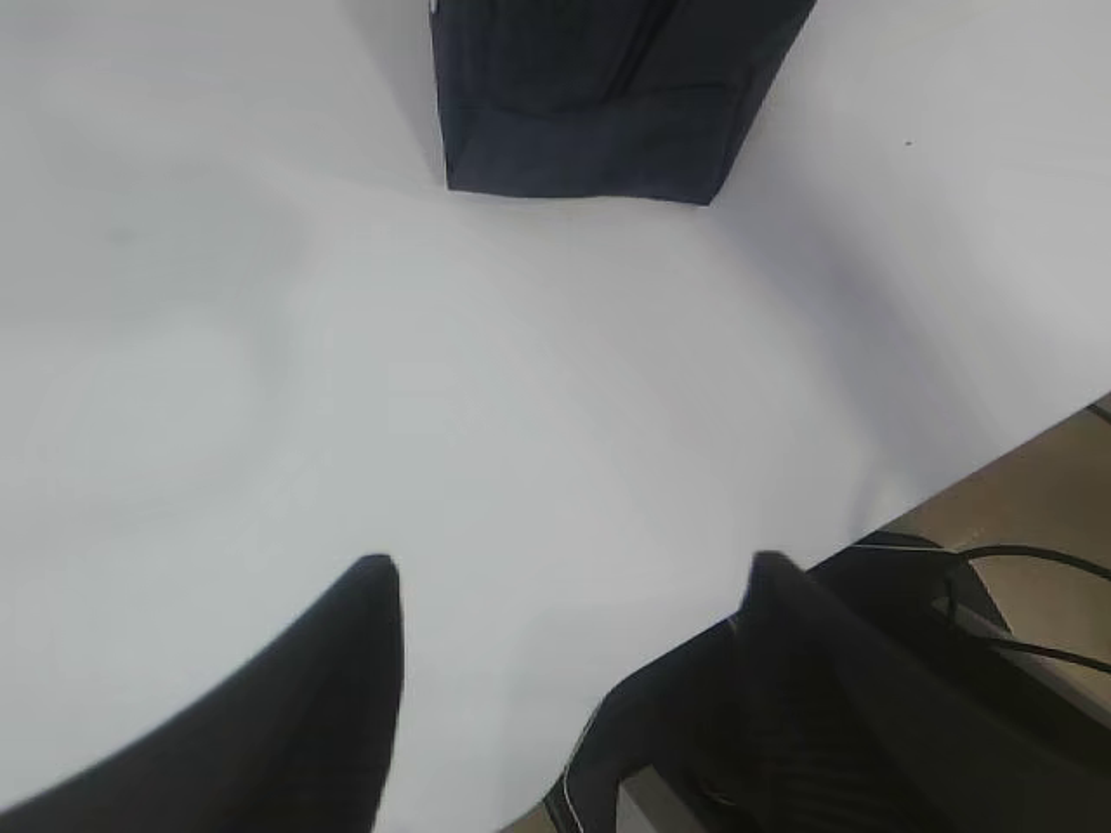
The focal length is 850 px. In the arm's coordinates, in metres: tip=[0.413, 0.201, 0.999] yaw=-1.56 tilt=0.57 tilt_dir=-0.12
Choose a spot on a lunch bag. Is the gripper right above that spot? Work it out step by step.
Lunch bag: at (599, 96)
Going straight down, the gripper lands at: (515, 578)
Offset right in the picture ≈ 0.024 m
Offset up in the picture ≈ 0.167 m
Picture right, in the arm's axes = (cos(yaw), sin(yaw)) = (cos(-1.56), sin(-1.56)) = (0.011, -1.000)
Picture up, in the arm's axes = (-sin(yaw), cos(yaw)) = (1.000, 0.011)
Move = offset right × picture right + offset up × picture up = 0.024 × (0.011, -1.000) + 0.167 × (1.000, 0.011) = (0.167, -0.022) m
Goal = tip + move = (0.413, 0.201) + (0.167, -0.022) = (0.580, 0.179) m
Distance to move = √(0.167² + (-0.022)²) = 0.168 m
Lined up (within 0.02 m)? 0.168 ≥ 0.02, so no
